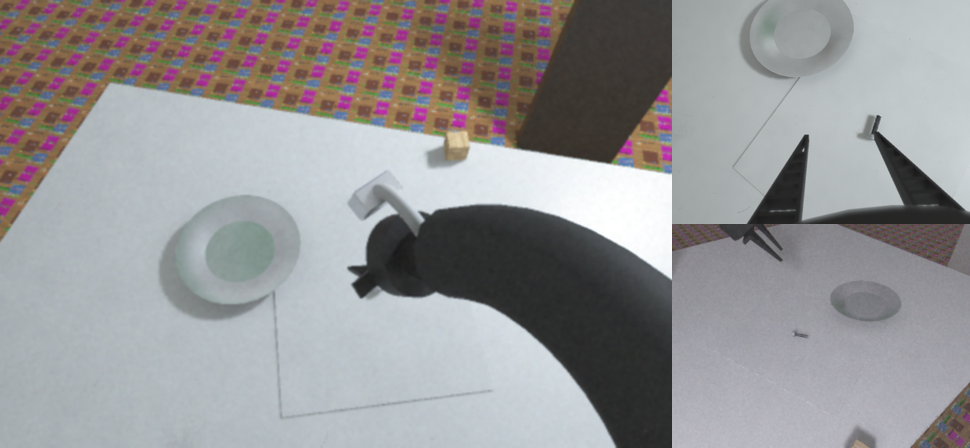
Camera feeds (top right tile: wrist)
For the jaws to point directly at the plate, the camera frame direction is up.
The side of the gripper that the bolt is on is the right.
To be level with the bolt, the gripper must still advance 145 mm.
Moving straight along its axis, the tool tip reaches the level of the plate after 270 mm.
The TCP must translate sideways to align with the plate, by 50 mm left.
